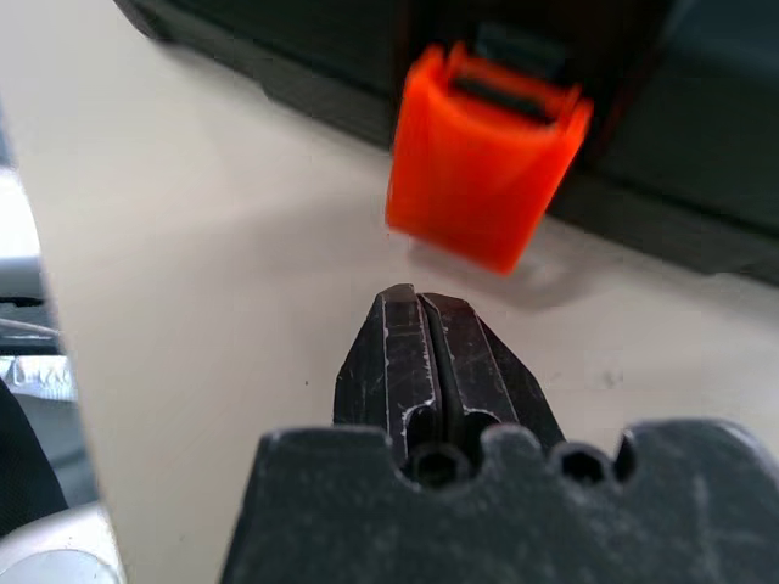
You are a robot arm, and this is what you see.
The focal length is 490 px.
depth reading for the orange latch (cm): 7.3
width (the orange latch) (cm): 2.7
